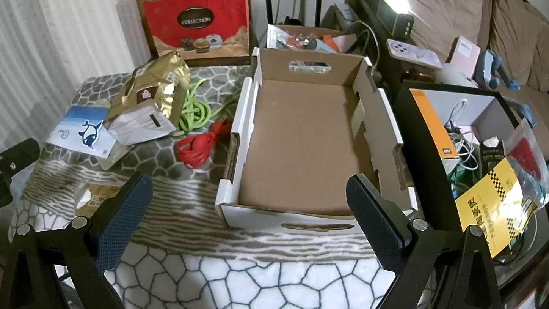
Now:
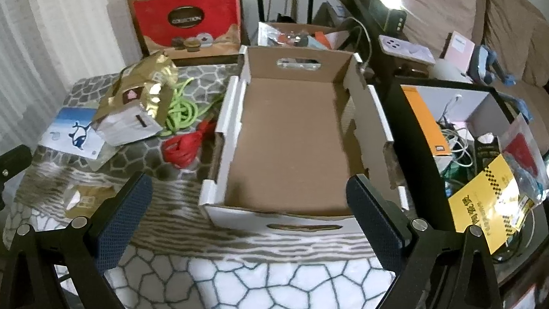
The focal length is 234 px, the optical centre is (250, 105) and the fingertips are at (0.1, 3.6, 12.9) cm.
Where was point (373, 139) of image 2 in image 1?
[383, 142]
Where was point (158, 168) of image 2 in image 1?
[170, 168]
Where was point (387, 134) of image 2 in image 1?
[397, 137]
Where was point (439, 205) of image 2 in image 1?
[445, 206]
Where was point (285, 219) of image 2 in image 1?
[298, 219]
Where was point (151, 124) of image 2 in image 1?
[165, 124]
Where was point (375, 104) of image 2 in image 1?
[386, 107]
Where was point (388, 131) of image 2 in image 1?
[398, 134]
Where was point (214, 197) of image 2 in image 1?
[230, 197]
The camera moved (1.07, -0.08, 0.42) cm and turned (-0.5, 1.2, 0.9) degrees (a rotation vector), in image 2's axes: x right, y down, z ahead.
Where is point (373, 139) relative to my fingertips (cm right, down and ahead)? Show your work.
Same point in image 1: (383, 142)
Lens distortion: too large to triangulate
Depth ~ 24.2 cm
Right of the camera ~ 14.2 cm
Down from the camera ~ 3.9 cm
From the fingertips = (right, down, depth) - fingertips = (14.2, 3.9, 24.2) - (0.1, 3.6, 12.9) = (14.1, 0.3, 11.3) cm
If I closed now, would that point be between the fingertips? no
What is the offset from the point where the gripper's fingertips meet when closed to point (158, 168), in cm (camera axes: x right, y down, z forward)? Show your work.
Same point in image 1: (170, 168)
Lens distortion: small
With the camera's turn undone = (170, 168) rotated by (0.5, -1.2, -0.9) degrees = (166, 168)
Disparity in x = 166 - 158 = 8 px, too small to triangulate
Depth ~ 27.2 cm
Right of the camera ~ -11.7 cm
Down from the camera ~ 7.9 cm
From the fingertips = (right, down, depth) - fingertips = (-11.7, 7.9, 27.2) - (0.1, 3.6, 12.9) = (-11.8, 4.3, 14.3) cm
If I closed now, would that point be between the fingertips? no
